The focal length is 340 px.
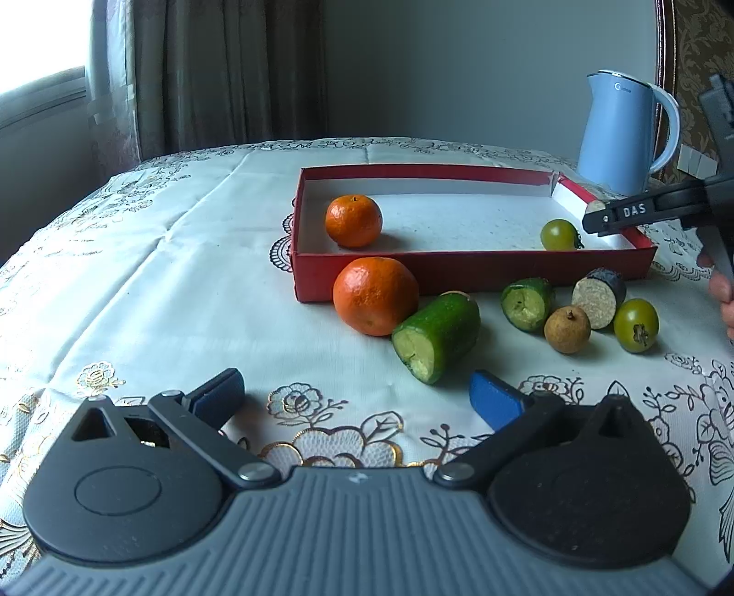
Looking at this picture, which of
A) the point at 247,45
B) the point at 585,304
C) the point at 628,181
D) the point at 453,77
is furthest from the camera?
the point at 453,77

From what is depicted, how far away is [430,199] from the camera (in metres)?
0.35

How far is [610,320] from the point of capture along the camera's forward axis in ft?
0.58

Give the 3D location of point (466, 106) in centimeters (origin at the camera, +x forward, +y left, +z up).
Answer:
(107.5, -39.4, 67.5)

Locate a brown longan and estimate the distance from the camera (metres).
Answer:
(566, 329), 0.162 metres

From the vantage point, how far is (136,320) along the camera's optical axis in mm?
192

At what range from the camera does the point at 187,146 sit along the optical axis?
0.70 meters

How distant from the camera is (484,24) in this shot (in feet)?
2.91

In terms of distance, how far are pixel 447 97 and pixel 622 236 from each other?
104.5 cm

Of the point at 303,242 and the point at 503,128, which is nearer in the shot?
the point at 303,242

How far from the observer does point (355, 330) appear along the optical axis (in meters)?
0.18

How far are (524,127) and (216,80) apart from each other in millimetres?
1029

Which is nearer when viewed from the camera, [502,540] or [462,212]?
[502,540]

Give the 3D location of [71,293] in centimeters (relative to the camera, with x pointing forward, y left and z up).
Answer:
(21.5, 24.4, -0.2)

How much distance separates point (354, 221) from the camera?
24.6cm

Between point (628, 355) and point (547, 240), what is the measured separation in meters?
0.12

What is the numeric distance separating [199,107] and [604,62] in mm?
1341

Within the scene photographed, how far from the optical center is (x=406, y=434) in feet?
0.44

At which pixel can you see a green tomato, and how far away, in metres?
(636, 318), 0.159 metres
